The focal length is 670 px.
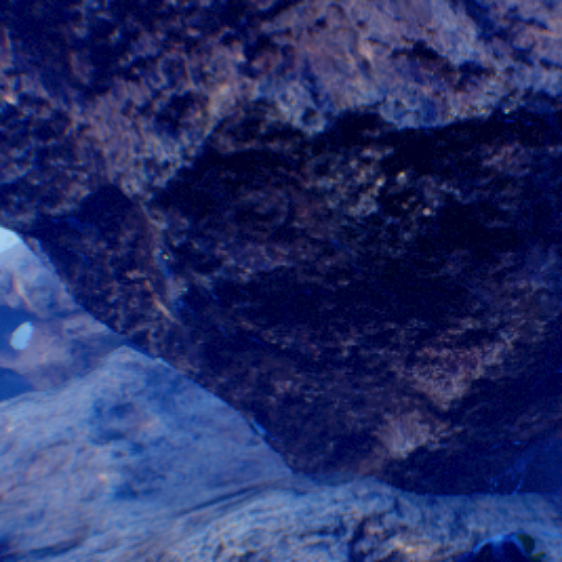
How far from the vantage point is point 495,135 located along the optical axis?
315 centimetres

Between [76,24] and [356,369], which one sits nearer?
[76,24]

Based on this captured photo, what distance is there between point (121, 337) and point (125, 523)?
2358 millimetres

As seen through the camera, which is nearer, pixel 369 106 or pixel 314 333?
pixel 369 106

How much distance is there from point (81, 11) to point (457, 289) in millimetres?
2272

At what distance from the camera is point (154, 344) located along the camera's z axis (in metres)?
4.65

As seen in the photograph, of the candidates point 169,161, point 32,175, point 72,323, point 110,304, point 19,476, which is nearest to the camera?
point 169,161

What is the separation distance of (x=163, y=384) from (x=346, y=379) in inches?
111

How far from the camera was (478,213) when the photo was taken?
328cm

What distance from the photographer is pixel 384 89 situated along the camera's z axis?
10.4 feet

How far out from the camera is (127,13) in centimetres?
351

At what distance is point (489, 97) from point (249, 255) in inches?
58.3

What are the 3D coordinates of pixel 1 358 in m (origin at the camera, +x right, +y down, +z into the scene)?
(-2.79, 0.85, 7.77)

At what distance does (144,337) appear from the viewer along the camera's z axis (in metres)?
4.67

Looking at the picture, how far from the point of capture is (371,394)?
4207 millimetres

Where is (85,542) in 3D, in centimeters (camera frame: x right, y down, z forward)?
(-127, 178, 484)

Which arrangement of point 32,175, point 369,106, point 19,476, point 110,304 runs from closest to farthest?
point 369,106 < point 32,175 < point 110,304 < point 19,476

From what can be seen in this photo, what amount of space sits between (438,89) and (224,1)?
3.50 feet

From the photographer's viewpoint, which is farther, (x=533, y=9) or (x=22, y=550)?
(x=22, y=550)

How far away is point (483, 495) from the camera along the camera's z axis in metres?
4.56

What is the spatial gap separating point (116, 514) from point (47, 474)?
92cm

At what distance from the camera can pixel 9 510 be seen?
5484 millimetres

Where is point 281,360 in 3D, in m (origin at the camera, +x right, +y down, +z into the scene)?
(0.03, 0.51, 4.24)
